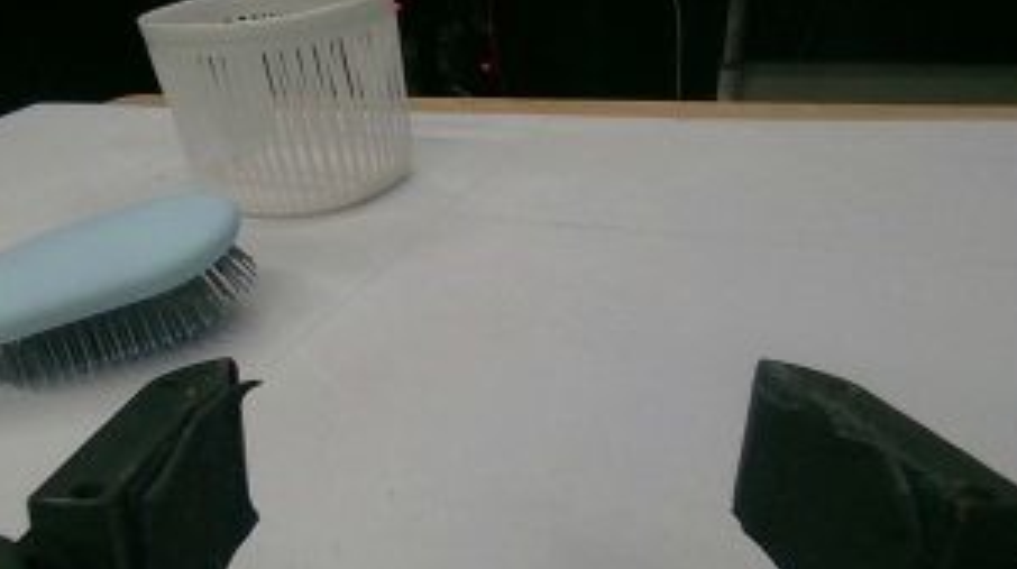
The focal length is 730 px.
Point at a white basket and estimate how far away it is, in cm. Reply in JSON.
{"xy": [277, 65], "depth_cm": 32.3}
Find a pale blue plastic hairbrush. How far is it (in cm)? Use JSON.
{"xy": [109, 287], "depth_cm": 24.8}
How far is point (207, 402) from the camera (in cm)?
8.8
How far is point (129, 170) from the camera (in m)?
0.48
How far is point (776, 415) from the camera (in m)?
0.09
